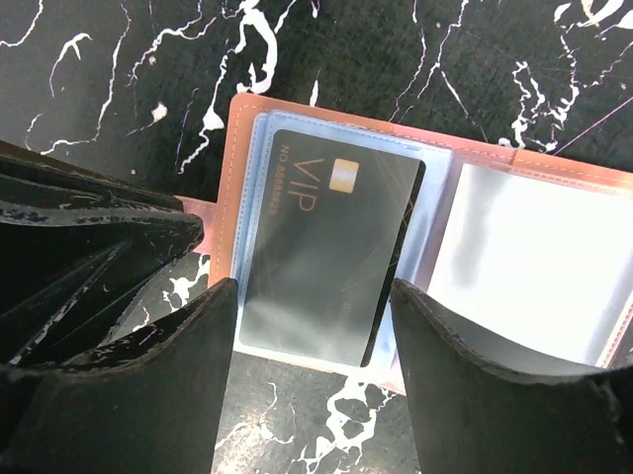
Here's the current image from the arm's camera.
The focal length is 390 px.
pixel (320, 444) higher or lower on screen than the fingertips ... lower
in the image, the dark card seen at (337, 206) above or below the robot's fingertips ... above
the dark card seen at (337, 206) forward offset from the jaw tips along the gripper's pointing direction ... 1.7cm
